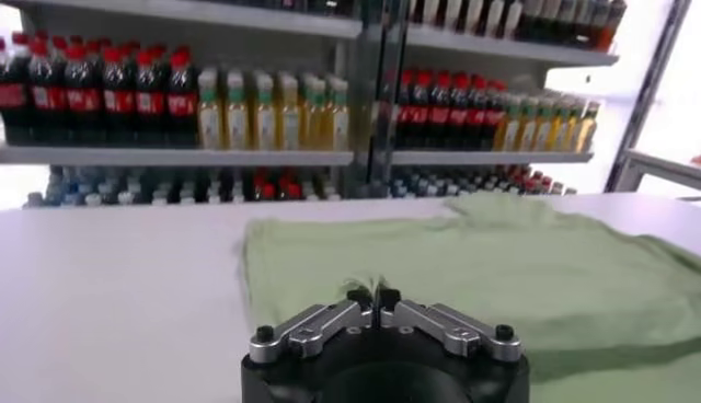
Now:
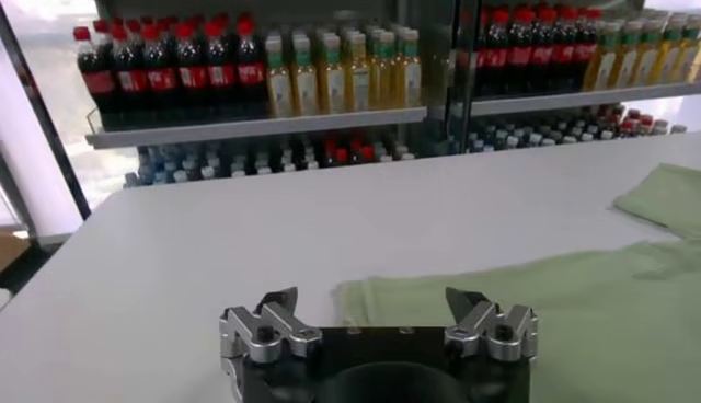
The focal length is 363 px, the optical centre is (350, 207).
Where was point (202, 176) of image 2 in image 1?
[117, 201]
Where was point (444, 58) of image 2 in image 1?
[369, 109]
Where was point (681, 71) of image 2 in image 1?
[570, 143]
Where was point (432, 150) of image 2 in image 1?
[356, 192]
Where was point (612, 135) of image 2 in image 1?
[518, 191]
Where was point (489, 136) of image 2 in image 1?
[413, 184]
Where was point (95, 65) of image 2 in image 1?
[7, 76]
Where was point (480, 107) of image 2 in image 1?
[403, 157]
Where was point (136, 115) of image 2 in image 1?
[49, 133]
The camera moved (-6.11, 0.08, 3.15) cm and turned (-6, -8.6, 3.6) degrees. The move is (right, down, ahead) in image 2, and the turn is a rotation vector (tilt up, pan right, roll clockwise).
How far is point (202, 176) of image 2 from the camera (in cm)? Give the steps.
Same point in image 1: (117, 201)
Lens distortion: small
Corrected for the turn = (117, 201) rotated by (6, 8.6, -3.6) degrees = (186, 177)
Parallax in x = 186 - 202 = -16 px
Pixels from centre = 186 - 350 = -164 px
Depth = (focal length * move right - pixels from centre * move ahead) / parallax = (363 * (-6.11) - (-164) * 3.15) / (-16) = (-2217.93 - (-516.6)) / (-16) = -1701.33 / (-16) = 106.3 cm
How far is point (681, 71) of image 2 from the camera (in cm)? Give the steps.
Same point in image 1: (570, 143)
Lens distortion: small
Corrected for the turn = (570, 143) rotated by (6, 8.6, -3.6) degrees = (654, 75)
Parallax in x = 654 - 681 = -27 px
Pixels from centre = 654 - 350 = 304 px
Depth = (focal length * move right - pixels from centre * move ahead) / parallax = (363 * (-6.11) - 304 * 3.15) / (-27) = (-2217.93 - 957.6) / (-27) = -3175.53 / (-27) = 117.6 cm
